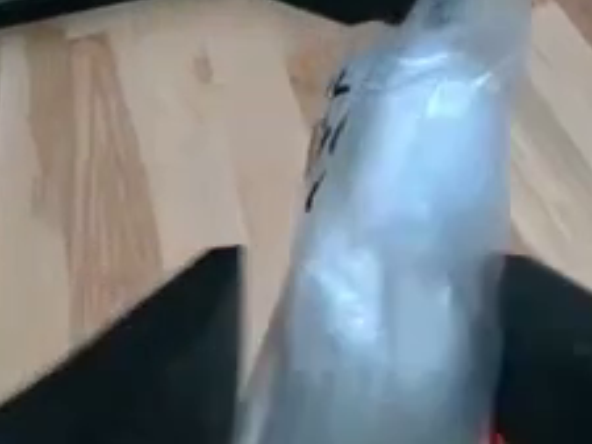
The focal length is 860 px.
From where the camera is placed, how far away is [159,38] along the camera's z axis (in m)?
0.549

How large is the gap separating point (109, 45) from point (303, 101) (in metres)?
0.146

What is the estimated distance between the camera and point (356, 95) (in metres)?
0.103

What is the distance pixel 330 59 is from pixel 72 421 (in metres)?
0.466

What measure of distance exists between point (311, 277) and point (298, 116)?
0.391 metres

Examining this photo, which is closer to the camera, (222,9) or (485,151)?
(485,151)

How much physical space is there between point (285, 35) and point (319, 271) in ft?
1.493

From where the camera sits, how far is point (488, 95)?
0.099 meters

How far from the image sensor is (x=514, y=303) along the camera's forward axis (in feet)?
0.306

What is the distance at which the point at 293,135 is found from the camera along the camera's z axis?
18.61 inches

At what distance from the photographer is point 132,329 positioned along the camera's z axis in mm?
81

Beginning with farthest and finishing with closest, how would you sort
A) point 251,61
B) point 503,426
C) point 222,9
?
1. point 222,9
2. point 251,61
3. point 503,426

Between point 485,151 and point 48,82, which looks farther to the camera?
point 48,82

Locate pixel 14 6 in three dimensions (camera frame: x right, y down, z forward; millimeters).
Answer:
(-194, -148, 571)

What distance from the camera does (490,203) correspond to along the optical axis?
3.91 inches

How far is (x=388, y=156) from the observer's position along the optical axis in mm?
97

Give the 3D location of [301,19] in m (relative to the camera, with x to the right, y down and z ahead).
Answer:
(0.003, -0.132, 0.545)

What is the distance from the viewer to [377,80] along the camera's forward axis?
0.100 meters

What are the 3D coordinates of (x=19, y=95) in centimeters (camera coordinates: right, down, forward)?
(-17.2, -7.9, 52.4)

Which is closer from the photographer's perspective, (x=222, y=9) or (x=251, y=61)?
(x=251, y=61)

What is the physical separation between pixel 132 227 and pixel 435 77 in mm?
355

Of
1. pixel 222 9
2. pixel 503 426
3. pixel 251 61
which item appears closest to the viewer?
pixel 503 426
